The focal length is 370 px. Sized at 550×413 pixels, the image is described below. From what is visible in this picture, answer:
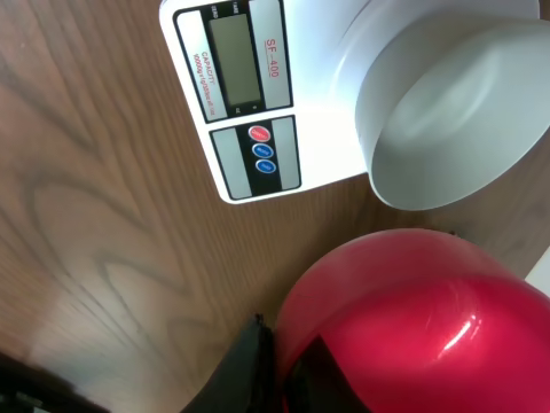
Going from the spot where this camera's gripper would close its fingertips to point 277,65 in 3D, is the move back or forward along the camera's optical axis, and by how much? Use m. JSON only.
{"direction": "forward", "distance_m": 0.115}

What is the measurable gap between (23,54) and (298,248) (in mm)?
274

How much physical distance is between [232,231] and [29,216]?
0.154m

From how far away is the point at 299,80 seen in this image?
21.9cm

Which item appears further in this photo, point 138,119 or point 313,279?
point 138,119

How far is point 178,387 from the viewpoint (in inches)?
22.07

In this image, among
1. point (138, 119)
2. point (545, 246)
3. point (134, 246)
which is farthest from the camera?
point (545, 246)

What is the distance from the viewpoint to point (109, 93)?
0.707 ft

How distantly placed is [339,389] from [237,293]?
363 millimetres

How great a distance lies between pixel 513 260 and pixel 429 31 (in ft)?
1.747

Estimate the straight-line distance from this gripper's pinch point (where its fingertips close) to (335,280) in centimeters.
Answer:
2.3

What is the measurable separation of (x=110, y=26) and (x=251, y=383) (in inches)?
7.66

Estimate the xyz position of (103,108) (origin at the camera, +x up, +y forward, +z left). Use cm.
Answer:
(5.8, 22.1, 10.1)

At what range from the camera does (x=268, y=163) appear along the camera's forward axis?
0.264m

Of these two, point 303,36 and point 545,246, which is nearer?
point 303,36

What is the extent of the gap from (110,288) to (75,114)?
0.605ft

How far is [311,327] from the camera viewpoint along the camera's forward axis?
0.079 m

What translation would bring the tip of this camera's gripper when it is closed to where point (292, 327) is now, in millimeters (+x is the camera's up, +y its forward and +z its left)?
(7, -13, -4)

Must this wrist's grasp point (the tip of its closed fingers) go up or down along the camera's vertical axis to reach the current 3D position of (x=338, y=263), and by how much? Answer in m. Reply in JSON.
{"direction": "up", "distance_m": 0.020}

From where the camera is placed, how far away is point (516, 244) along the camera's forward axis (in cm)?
54.0

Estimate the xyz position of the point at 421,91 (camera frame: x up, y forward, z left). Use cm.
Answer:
(7.3, 23.3, -9.2)

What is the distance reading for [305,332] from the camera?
79mm

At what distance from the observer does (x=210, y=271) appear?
0.370 metres

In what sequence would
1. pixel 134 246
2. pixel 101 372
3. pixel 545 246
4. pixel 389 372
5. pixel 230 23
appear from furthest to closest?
pixel 545 246 > pixel 101 372 > pixel 134 246 > pixel 230 23 > pixel 389 372

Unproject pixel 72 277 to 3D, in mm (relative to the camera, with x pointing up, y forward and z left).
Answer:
(-60, 318, 173)

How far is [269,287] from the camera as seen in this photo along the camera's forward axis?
0.425 m

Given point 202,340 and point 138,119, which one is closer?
point 138,119
